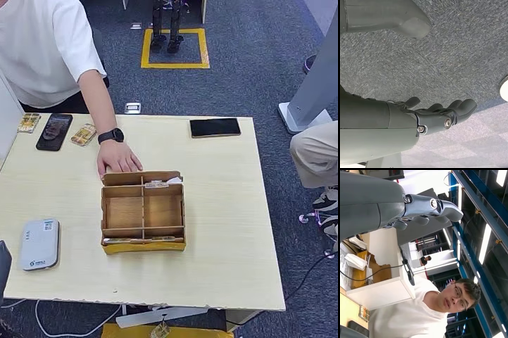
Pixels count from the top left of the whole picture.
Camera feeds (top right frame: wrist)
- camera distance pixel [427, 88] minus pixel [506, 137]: -32 cm
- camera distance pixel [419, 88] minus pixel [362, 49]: 16 cm
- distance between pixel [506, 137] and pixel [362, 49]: 144 cm
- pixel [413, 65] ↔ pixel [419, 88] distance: 22 cm
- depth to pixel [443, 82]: 103 cm
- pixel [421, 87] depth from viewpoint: 112 cm
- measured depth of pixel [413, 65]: 98 cm
